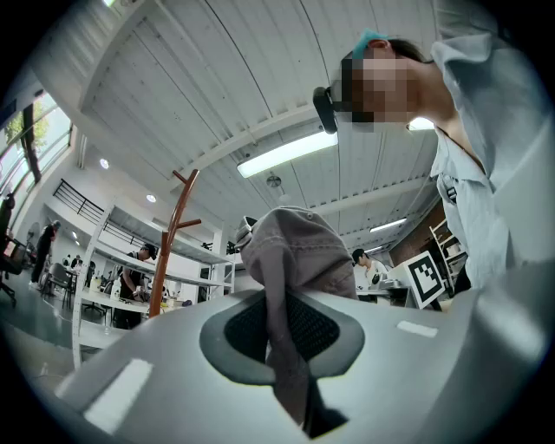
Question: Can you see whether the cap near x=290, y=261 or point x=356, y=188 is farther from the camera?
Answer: point x=356, y=188

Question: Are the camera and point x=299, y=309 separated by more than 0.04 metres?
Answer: yes

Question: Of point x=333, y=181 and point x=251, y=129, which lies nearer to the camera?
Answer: point x=251, y=129

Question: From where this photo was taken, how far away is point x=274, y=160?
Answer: 1.41 metres

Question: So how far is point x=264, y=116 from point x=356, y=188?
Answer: 2.17 metres

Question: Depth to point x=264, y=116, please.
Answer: 1.28 metres

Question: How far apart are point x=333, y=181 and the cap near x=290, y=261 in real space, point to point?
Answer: 2.46 metres

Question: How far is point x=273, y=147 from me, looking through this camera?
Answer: 1.31 metres

